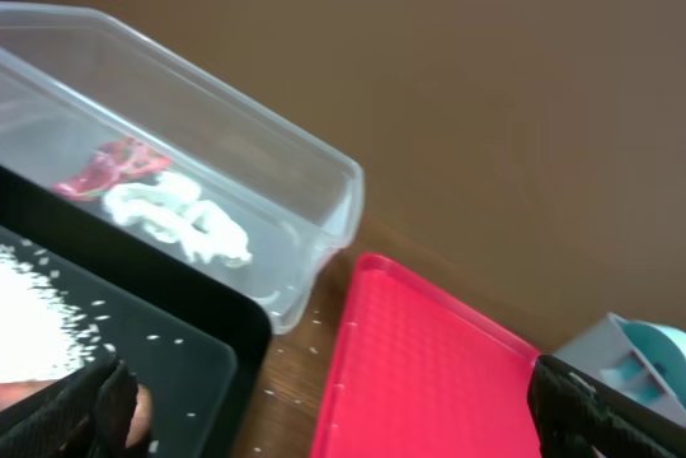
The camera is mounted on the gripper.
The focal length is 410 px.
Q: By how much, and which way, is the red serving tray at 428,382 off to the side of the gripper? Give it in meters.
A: 0.091 m to the right
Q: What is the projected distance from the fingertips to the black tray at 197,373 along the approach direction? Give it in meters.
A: roughly 0.133 m
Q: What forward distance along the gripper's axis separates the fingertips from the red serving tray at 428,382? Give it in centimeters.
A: roughly 21.6 cm
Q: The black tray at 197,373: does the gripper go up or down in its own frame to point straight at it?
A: down
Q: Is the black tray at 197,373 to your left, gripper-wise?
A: yep
